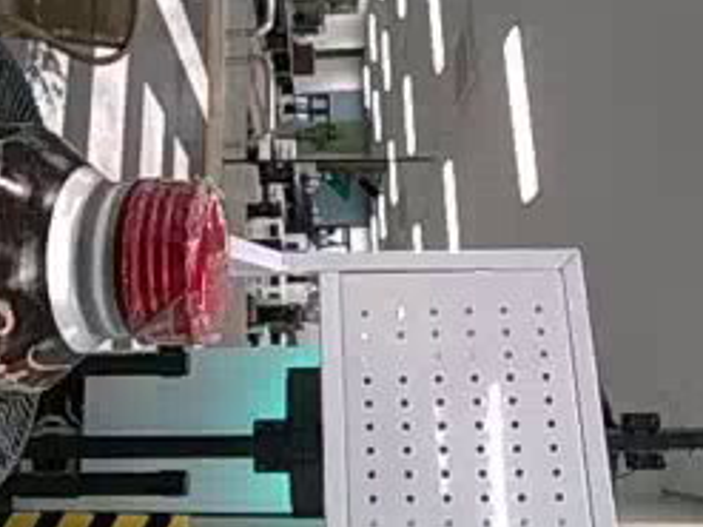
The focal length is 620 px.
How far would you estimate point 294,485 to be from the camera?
4.474 ft

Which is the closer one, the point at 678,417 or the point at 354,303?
the point at 354,303

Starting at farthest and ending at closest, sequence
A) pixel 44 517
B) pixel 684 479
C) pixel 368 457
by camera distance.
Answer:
pixel 684 479 > pixel 44 517 > pixel 368 457

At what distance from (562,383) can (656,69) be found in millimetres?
2922

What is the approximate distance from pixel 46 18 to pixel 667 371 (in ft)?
8.801

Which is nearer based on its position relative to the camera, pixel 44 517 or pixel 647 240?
pixel 44 517

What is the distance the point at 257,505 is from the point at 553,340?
1772mm

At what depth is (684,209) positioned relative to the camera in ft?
8.861

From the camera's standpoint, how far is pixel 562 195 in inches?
151.29

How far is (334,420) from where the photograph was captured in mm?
435

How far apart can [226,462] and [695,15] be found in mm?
2534

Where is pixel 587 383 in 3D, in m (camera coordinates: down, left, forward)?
(0.084, -0.162, 0.459)

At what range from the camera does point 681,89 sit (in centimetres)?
275.9

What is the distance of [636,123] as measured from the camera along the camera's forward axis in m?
3.099

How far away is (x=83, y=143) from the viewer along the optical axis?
10.329 feet

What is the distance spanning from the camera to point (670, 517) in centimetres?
211.9

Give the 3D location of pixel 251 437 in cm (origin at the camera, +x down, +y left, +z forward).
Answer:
(37.6, 21.8, 131.7)

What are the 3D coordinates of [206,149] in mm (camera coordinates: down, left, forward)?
(-1255, 1608, 6634)

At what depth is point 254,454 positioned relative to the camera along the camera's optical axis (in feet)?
4.260

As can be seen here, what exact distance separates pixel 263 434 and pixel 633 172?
2457 millimetres

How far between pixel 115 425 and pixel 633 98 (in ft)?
9.014

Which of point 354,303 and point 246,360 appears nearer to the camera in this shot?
point 354,303

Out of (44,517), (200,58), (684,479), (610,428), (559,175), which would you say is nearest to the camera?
(610,428)
